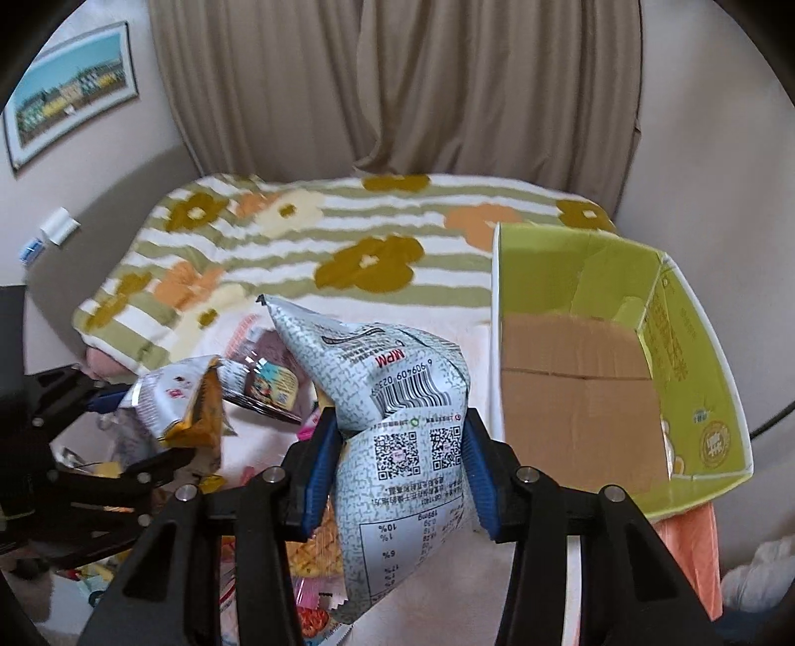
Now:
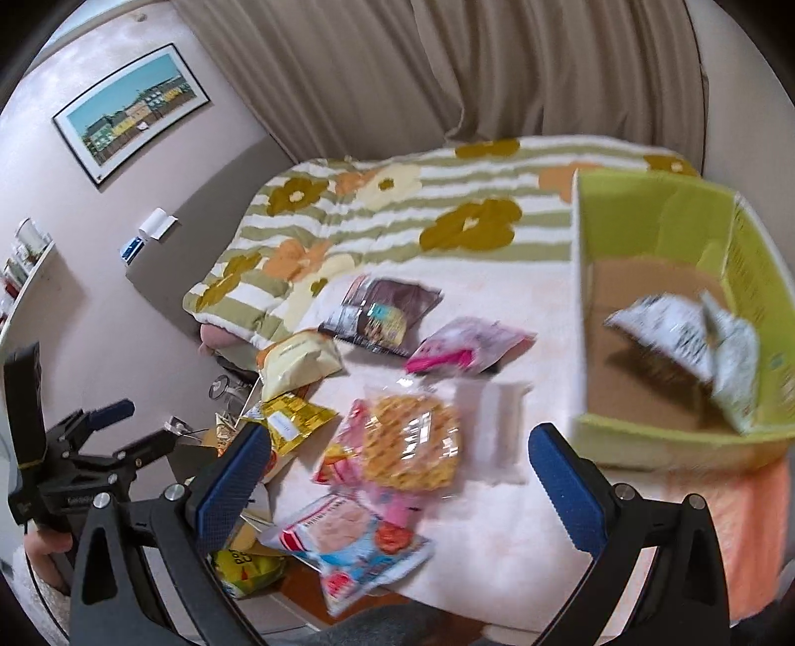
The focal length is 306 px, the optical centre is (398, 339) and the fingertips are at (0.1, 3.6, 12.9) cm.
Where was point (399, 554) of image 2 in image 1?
[318, 635]
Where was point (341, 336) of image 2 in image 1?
[226, 395]
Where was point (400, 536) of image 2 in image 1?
[315, 619]
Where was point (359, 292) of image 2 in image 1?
[247, 345]
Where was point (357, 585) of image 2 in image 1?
out of view
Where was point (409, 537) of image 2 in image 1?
[323, 618]
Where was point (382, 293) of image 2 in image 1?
[271, 349]
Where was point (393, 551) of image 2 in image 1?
[312, 634]
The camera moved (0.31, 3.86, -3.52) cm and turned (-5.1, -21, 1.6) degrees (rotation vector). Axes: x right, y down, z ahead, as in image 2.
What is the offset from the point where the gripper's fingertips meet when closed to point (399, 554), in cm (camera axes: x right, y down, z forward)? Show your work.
Match in image 1: (318, 635)
Lens distortion: too large to triangulate
Estimated depth ≈ 22.1 cm
Right of the camera ≈ 0.1 cm
Down from the camera ≈ 18.9 cm
From the fingertips = (right, down, depth) − fingertips = (0.1, 18.9, 22.1) − (0.1, 3.6, 12.9) = (0.0, 15.3, 9.2) cm
Between the fingers? no
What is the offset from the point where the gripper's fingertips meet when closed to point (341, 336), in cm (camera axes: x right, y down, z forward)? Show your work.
Match in image 1: (226, 395)
Lens distortion: too large to triangulate
Estimated depth ≈ 37.4 cm
Right of the camera = (x − centre x) × depth ÷ focal length = (341 − 398) × 37.4 ÷ 306 = -7.0 cm
Down from the camera = (y − centre y) × depth ÷ focal length = (336 − 339) × 37.4 ÷ 306 = -0.4 cm
From the fingertips = (right, down, depth) − fingertips = (-7.0, -0.4, 37.4) − (0.1, 3.6, 12.9) = (-7.1, -4.0, 24.5) cm
Between the fingers? no
